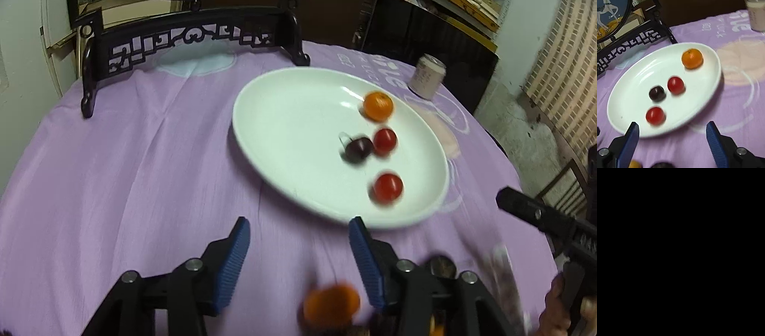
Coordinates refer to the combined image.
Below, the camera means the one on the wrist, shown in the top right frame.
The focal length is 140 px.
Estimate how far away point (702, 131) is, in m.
0.199
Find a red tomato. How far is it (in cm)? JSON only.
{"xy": [676, 85], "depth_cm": 25.3}
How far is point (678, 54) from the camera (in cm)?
34.8
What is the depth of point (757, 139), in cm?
15.2
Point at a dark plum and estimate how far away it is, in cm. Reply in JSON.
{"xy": [657, 93], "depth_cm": 26.1}
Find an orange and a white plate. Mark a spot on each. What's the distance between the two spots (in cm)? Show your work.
Orange: pixel (692, 58), depth ~ 28.2 cm
White plate: pixel (634, 86), depth ~ 34.7 cm
Gap in the image plane ~ 14.9 cm
Depth gap = 34.7 - 28.2 = 6.5 cm
Distance = sqrt(gap in the image plane**2 + depth gap**2) = sqrt(14.9**2 + 6.5**2) = 16.3 cm
